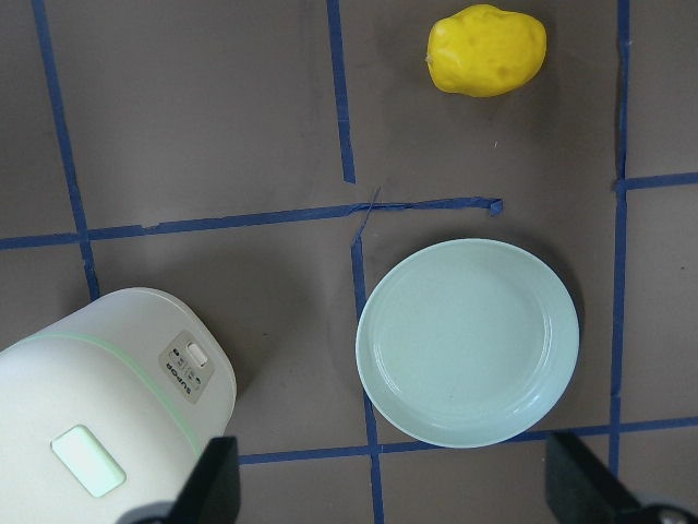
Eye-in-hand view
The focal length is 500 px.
Query: Hey, is the button at 197,355 within 400 millimetres of your fingertips right now?
Result: yes
